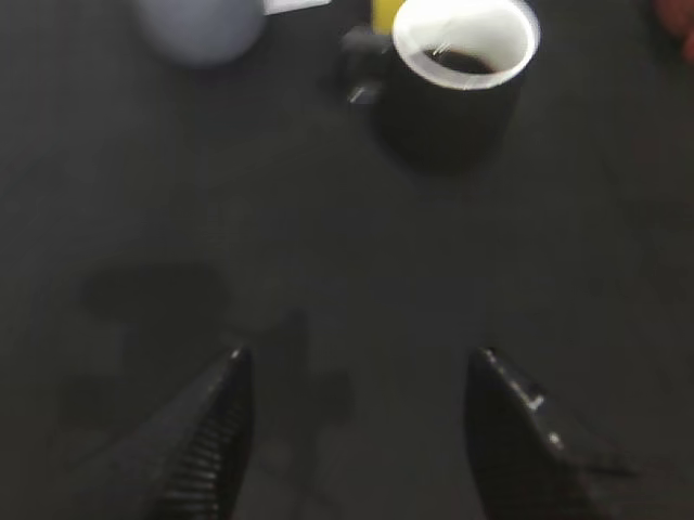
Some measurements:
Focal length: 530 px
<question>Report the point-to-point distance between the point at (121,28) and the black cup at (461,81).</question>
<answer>Just about 272 millimeters.</answer>
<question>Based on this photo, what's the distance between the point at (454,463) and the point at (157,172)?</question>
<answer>Straight line: 258 millimeters.</answer>
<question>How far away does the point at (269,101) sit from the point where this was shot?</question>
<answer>Around 390 millimeters.</answer>
